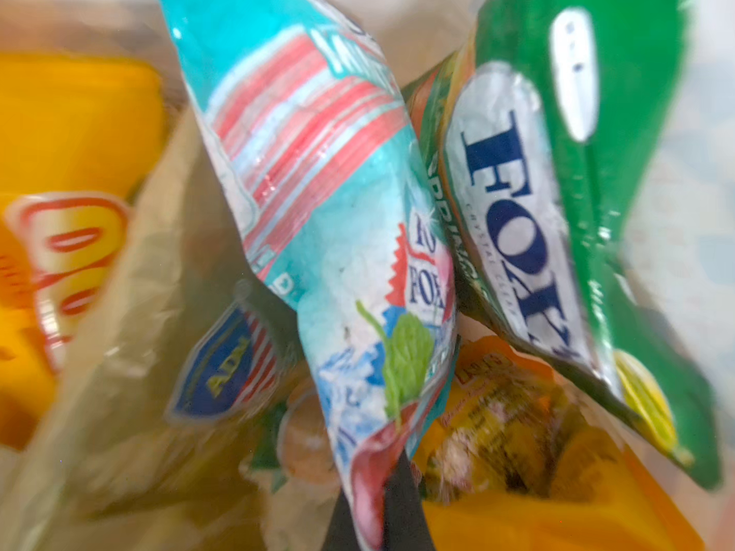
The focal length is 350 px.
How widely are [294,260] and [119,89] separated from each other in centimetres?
6.1

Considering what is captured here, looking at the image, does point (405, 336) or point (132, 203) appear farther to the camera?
point (132, 203)

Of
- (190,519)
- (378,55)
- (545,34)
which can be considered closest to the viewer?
(545,34)

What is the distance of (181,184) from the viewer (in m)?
0.08

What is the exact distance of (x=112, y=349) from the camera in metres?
0.07

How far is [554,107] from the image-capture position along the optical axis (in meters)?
0.06

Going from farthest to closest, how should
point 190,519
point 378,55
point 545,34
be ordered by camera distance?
point 190,519, point 378,55, point 545,34

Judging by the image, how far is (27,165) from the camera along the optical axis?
7.6 centimetres

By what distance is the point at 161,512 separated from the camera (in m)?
0.10

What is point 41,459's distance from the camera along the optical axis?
7.3 centimetres

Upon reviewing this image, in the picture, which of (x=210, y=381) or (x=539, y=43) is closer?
(x=539, y=43)

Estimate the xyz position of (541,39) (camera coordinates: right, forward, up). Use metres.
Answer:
(0.031, 0.059, 0.039)

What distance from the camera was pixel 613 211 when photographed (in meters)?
0.06

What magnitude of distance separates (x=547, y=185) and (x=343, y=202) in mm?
41

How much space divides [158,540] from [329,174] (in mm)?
101

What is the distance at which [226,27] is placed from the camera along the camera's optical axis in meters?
0.06

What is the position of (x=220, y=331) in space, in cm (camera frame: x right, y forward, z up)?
(-3.7, 8.9, -1.3)

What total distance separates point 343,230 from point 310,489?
107mm

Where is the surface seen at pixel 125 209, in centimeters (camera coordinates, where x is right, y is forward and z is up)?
(-6.2, 8.9, 1.6)

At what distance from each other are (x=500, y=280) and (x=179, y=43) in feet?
0.27

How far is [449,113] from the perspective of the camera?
82 millimetres

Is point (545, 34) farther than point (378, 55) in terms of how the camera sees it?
No
